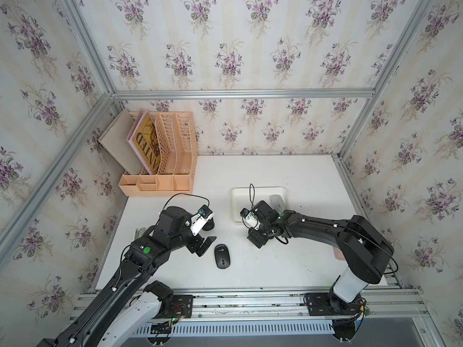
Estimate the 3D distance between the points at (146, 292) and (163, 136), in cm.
75.0
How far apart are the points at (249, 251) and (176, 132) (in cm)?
66.7
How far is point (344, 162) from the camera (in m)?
1.265
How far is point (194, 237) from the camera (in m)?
0.643
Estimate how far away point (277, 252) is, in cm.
87.1
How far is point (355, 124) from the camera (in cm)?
110.7
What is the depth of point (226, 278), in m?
0.839
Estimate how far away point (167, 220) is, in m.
0.533
